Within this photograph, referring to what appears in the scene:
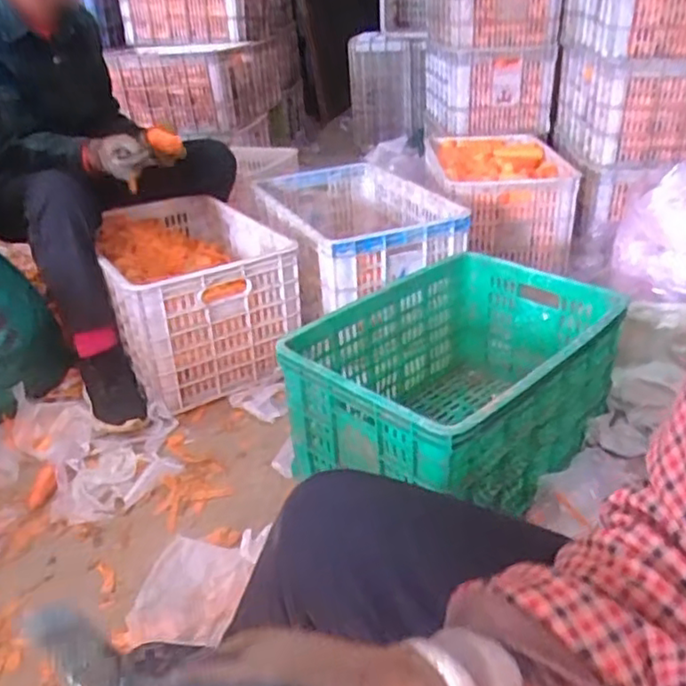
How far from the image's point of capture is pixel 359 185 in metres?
1.771

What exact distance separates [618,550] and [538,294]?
2.984ft

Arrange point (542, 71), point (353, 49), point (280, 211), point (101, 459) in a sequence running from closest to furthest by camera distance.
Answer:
point (101, 459)
point (280, 211)
point (542, 71)
point (353, 49)

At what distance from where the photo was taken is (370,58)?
2.633m

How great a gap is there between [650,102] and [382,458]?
47.56 inches

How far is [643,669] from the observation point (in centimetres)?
26.4

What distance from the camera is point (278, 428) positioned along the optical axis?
1196mm

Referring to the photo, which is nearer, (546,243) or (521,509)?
(521,509)

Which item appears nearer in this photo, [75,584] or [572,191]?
[75,584]

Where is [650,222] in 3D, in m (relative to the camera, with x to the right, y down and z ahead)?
(0.577, -0.226, 1.177)

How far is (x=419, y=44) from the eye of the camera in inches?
103.64

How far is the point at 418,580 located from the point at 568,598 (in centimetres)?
17.0

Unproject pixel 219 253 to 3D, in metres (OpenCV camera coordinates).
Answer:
(-0.301, -0.218, 1.566)

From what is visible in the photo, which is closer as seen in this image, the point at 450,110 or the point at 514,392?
the point at 514,392

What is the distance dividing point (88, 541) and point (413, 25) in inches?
94.32

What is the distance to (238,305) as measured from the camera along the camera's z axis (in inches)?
49.25

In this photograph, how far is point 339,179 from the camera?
5.668 feet

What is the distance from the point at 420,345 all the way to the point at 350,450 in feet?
1.086

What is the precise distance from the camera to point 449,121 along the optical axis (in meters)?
1.975

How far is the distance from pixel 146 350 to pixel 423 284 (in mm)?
526

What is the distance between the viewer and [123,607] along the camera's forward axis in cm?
89.5

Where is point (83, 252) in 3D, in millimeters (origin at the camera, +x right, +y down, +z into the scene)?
(-483, -169, 1208)

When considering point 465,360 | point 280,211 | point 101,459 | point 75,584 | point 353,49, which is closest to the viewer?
point 75,584
